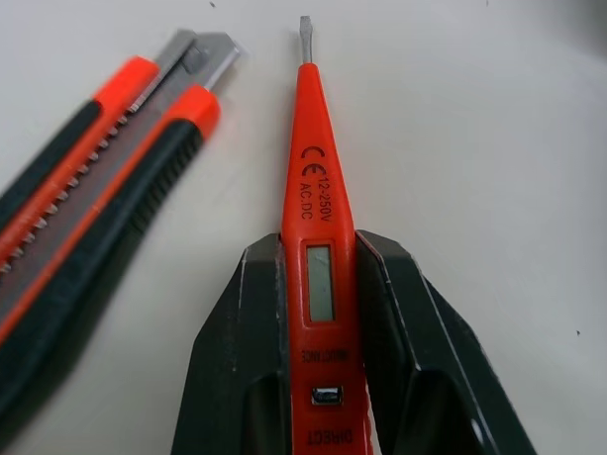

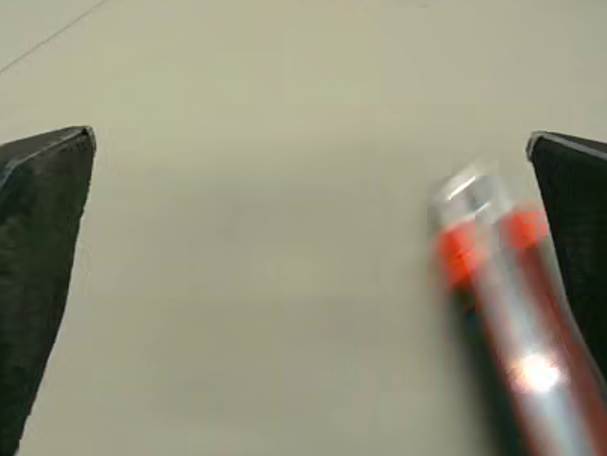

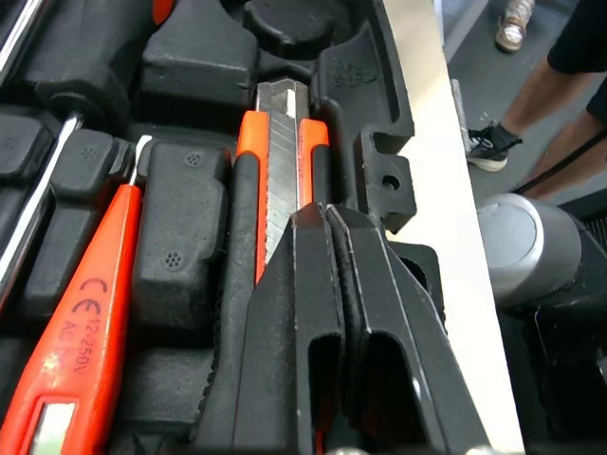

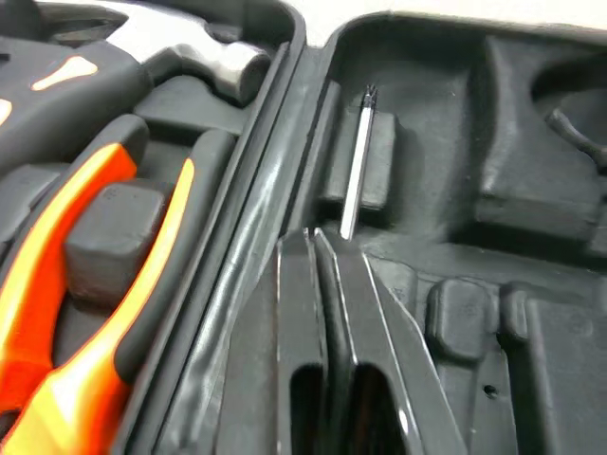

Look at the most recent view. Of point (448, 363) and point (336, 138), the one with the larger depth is point (336, 138).
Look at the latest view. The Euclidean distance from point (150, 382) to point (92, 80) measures 124 mm.
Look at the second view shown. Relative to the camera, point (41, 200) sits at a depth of 74 mm.
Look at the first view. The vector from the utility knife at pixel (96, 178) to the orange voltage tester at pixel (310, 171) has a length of 60 mm.
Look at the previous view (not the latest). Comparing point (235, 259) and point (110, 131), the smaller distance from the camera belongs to point (235, 259).
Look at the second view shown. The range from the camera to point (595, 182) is 82 mm.
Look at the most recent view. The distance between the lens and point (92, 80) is 149 mm.
